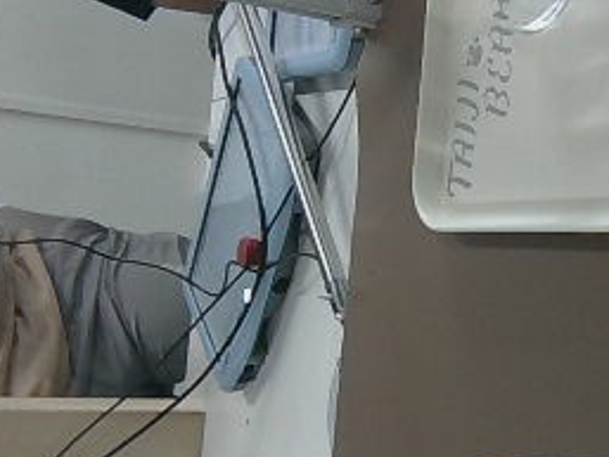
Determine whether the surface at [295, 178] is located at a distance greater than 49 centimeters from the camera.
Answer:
yes
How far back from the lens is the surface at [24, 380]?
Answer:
150.0 centimeters
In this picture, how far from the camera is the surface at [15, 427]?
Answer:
120.8 centimeters
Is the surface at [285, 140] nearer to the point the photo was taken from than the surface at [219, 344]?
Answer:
yes
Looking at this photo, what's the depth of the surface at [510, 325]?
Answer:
51.6 centimeters
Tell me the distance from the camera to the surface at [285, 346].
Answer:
106.2 centimeters
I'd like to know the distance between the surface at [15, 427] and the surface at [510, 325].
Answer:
81.3 centimeters
